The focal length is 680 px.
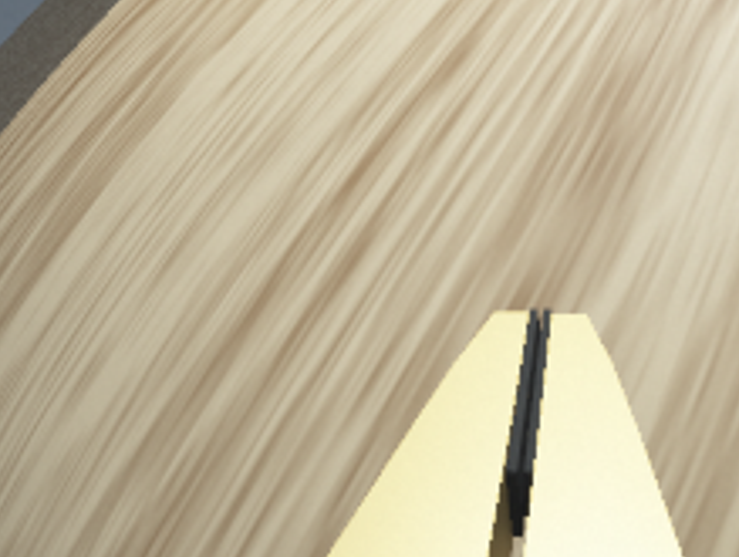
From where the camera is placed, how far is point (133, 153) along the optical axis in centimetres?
33.3

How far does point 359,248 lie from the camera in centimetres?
23.1

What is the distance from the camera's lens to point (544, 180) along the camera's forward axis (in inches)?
8.24

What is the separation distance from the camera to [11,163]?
1.325 feet

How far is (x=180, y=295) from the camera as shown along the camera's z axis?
260 millimetres

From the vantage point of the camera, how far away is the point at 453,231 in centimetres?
21.6

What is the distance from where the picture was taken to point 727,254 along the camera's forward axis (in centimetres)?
16.7

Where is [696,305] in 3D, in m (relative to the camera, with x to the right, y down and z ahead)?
(0.085, 0.009, 0.165)

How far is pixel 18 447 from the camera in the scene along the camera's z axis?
0.263 metres

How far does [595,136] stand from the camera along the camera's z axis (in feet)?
0.685
